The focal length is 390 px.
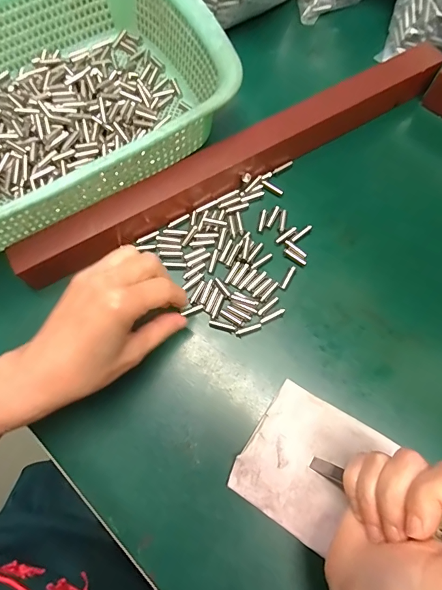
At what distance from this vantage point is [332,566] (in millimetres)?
226

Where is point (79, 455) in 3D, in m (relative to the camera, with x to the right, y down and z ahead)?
(-0.103, 0.116, 0.285)

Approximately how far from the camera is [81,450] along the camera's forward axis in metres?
0.286

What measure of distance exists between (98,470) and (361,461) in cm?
18.0

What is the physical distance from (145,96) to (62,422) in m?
0.290

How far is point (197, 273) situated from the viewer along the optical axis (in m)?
0.325

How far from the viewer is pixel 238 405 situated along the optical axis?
0.296 meters

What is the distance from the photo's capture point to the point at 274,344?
1.019 feet

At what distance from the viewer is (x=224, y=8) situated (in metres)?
0.373

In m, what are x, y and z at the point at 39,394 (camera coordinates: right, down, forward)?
(-0.106, 0.058, 0.228)

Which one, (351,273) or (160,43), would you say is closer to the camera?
(351,273)

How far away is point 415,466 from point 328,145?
27.2cm

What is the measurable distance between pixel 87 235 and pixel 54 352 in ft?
0.349

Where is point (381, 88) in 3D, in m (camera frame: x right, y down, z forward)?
(0.133, -0.172, 0.331)

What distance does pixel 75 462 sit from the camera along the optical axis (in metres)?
0.283

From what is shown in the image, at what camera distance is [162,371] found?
30.4 cm

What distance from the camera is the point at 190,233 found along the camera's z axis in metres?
0.334

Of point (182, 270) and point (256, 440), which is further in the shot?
point (182, 270)

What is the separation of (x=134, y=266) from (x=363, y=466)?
0.187 metres

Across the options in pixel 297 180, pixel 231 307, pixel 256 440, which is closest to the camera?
pixel 256 440

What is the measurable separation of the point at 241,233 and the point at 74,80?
0.209 metres

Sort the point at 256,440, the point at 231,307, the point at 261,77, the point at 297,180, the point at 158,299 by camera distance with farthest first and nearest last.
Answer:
1. the point at 261,77
2. the point at 297,180
3. the point at 231,307
4. the point at 256,440
5. the point at 158,299

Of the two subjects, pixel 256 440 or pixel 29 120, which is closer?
pixel 256 440
